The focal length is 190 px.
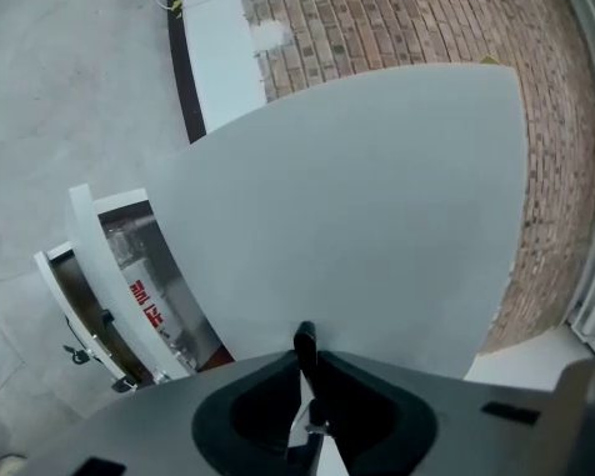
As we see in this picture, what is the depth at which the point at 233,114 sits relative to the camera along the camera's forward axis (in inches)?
27.05

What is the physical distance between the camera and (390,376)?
58 millimetres

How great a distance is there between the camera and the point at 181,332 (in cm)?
22.0

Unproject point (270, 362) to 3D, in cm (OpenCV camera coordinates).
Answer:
(-1.3, 5.8, 7.6)

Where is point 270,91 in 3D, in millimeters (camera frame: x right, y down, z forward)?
(-110, -587, 668)

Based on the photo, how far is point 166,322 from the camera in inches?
7.67

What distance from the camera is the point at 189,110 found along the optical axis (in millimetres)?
682

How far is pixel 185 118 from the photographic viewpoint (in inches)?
27.30

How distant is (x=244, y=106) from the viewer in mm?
679

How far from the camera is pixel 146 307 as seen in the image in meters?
0.174

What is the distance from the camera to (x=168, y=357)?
0.108 meters

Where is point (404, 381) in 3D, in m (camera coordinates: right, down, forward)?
(0.040, 0.053, 0.052)
